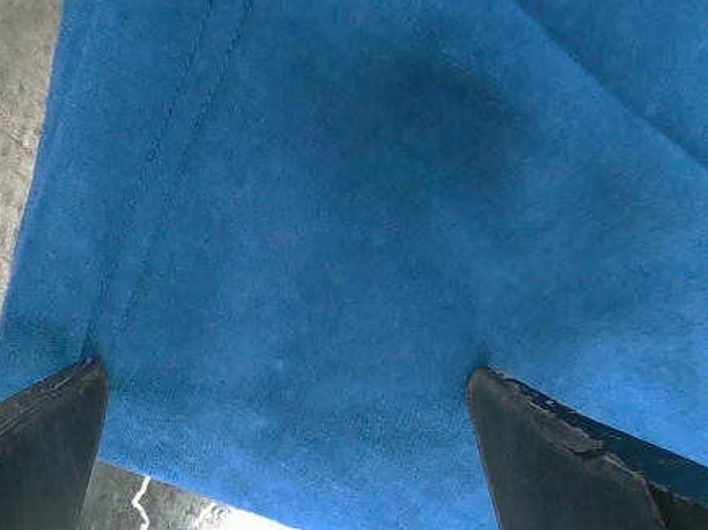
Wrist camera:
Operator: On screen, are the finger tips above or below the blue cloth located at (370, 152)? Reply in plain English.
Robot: The finger tips appear below the blue cloth located at (370, 152) in the frame.
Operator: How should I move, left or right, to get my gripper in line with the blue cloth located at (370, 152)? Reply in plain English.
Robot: Pretty sure it's right.
